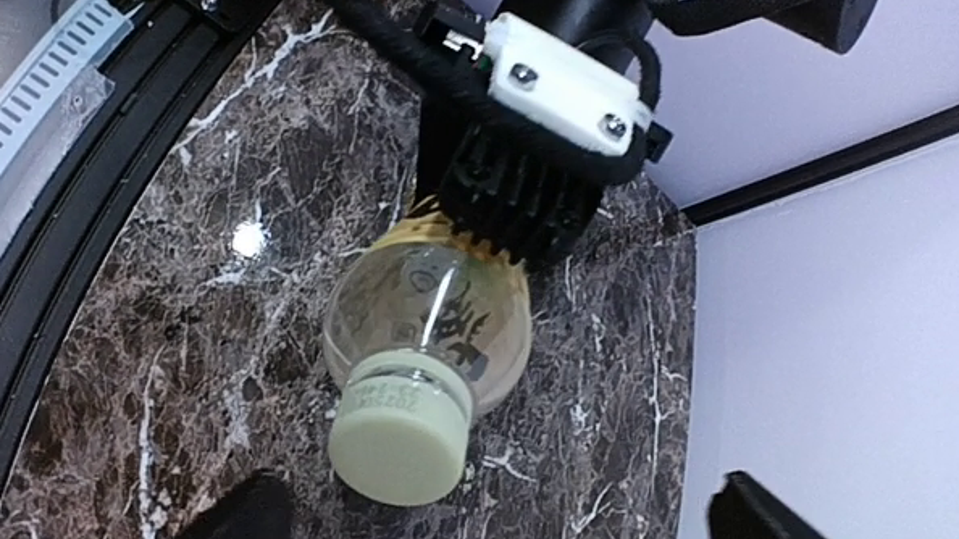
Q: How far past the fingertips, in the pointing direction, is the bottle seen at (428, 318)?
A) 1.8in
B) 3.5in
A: A)
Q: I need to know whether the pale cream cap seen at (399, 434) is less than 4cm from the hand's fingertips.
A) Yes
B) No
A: A)
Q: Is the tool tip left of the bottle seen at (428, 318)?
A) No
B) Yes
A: A)
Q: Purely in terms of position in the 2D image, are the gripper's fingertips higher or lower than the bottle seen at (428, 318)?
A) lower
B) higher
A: A)
